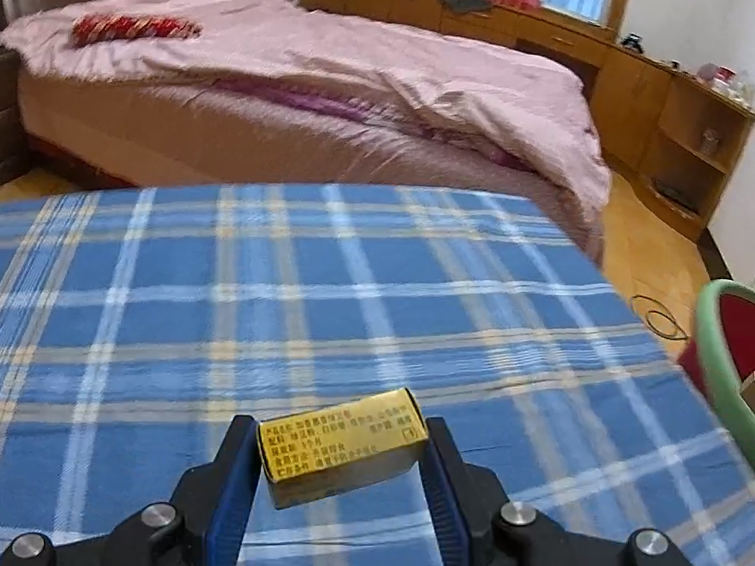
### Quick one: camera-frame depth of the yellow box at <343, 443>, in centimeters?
10.4 centimeters, roughly.

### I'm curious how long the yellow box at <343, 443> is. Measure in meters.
Roughly 0.040 meters.

